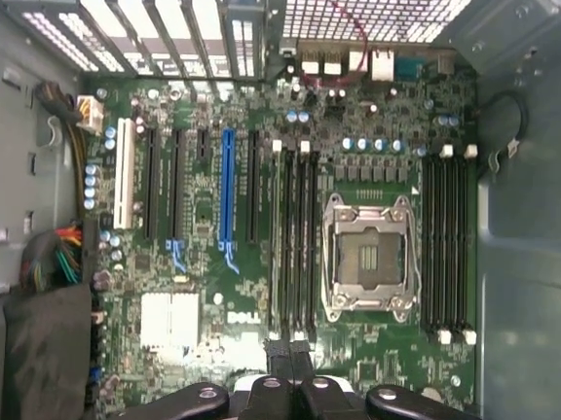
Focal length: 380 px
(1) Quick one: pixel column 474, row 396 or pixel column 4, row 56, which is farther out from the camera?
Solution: pixel column 474, row 396
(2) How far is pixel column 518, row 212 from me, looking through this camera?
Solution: 0.279m
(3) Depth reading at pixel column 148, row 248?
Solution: 0.308m
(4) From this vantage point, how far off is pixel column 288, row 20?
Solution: 0.261m
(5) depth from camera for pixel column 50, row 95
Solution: 0.246m
